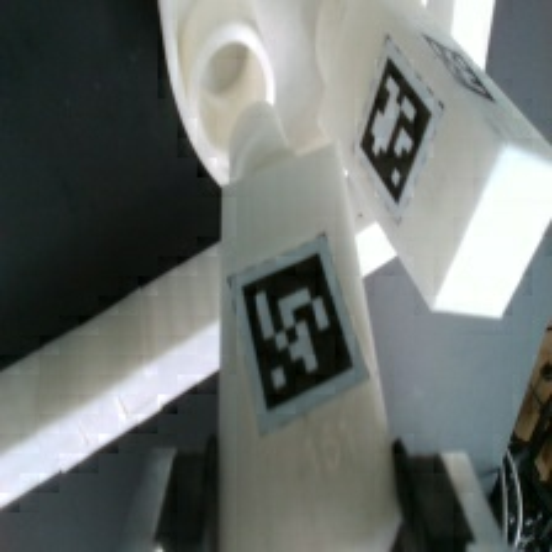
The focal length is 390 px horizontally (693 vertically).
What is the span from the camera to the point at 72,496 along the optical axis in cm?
24.4

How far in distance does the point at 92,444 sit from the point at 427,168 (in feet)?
0.539

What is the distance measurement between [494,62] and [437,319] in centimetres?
12.5

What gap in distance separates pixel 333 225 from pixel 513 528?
23.66 inches

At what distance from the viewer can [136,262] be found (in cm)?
19.4

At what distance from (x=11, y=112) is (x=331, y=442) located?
0.144m

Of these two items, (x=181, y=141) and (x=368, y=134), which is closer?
(x=368, y=134)

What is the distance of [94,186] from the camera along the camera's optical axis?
171 millimetres

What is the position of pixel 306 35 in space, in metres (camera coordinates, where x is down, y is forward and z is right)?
(-0.057, 0.167, 0.011)

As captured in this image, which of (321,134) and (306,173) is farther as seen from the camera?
(321,134)

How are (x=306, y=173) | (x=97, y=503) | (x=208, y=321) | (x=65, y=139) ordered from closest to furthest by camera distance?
(x=306, y=173) → (x=65, y=139) → (x=208, y=321) → (x=97, y=503)

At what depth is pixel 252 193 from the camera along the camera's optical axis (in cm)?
9.5

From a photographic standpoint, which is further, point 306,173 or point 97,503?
point 97,503

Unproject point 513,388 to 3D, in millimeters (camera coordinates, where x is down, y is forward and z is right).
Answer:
(71, 426, 255)

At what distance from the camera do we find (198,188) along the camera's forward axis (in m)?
0.189

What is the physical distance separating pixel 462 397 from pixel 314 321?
14.06 inches

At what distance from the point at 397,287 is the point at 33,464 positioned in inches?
8.88

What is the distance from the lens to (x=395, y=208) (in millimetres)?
129

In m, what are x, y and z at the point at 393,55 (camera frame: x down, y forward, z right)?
(-0.042, 0.133, 0.039)

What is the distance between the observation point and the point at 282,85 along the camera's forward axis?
0.566 feet

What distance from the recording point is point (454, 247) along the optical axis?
116mm

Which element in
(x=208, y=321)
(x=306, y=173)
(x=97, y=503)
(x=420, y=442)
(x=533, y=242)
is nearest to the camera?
(x=306, y=173)

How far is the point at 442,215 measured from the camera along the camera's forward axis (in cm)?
11.9
